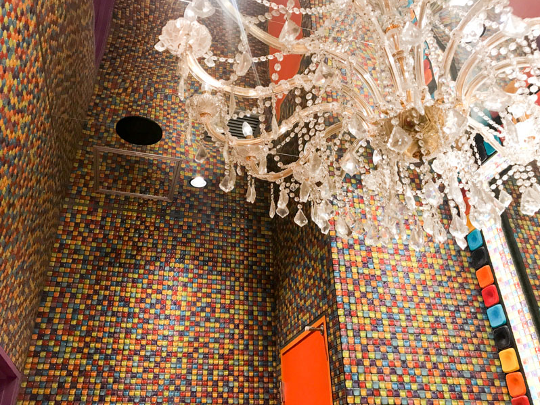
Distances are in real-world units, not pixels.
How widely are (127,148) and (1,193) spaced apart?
174 cm

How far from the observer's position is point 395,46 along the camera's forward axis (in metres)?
1.64

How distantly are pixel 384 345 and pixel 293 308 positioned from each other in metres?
0.86

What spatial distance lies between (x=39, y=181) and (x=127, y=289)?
1.09m

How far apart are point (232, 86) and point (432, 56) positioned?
779 mm

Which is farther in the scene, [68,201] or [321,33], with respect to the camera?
[68,201]

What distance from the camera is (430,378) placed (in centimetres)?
264

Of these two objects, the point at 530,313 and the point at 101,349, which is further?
the point at 101,349

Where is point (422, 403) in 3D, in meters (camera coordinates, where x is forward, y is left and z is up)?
(2.55, -0.86, -1.14)

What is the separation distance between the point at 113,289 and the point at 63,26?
1879 mm

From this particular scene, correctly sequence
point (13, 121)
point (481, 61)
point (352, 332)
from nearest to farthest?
point (481, 61), point (13, 121), point (352, 332)

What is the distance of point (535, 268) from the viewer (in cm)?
271

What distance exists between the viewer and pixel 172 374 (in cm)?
326

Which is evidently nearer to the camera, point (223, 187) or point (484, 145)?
point (223, 187)

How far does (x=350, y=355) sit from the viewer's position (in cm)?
258

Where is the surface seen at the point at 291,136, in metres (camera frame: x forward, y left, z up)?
(1.97, -0.09, 0.29)

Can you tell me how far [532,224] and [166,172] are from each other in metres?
2.79

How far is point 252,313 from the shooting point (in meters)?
3.65

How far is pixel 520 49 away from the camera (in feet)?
10.0

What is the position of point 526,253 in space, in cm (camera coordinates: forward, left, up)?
(276, -157, -31)

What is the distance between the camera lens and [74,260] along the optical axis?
344 centimetres

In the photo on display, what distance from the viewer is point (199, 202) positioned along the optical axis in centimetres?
394

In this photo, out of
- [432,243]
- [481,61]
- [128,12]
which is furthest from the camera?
[128,12]
